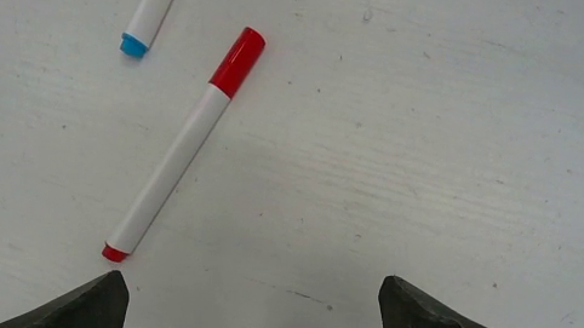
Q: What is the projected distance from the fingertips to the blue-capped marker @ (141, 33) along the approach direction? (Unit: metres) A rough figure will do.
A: 0.13 m
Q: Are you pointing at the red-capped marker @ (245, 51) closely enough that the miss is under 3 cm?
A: yes
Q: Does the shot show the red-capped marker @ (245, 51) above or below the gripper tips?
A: above
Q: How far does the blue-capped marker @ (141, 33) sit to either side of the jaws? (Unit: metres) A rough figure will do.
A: 0.05 m left
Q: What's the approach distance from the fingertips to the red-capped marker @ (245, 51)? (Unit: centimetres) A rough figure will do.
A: 12 cm
